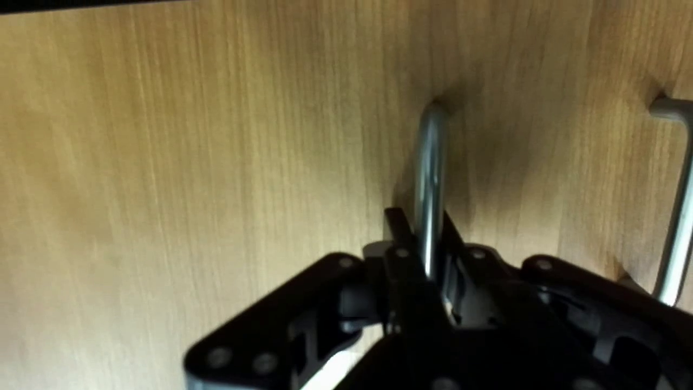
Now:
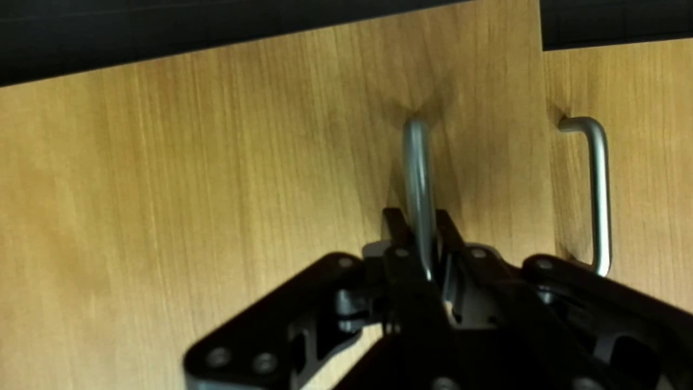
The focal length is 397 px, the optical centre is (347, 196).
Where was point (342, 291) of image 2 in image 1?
on the gripper
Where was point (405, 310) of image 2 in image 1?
on the gripper
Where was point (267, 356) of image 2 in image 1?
on the gripper
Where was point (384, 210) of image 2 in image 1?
moved
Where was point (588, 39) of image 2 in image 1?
out of view
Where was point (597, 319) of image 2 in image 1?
on the gripper
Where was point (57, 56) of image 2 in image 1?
out of view
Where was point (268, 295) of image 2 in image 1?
on the gripper
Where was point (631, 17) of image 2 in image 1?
out of view
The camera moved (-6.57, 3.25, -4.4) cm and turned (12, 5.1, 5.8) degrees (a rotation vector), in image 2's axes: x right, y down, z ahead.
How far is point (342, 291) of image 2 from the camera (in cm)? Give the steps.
In image 1: it moves with the camera, so can't triangulate
Estimated depth ≈ 11.3 cm
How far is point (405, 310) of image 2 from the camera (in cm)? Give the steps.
In image 1: it moves with the camera, so can't triangulate
Estimated depth ≈ 9.3 cm
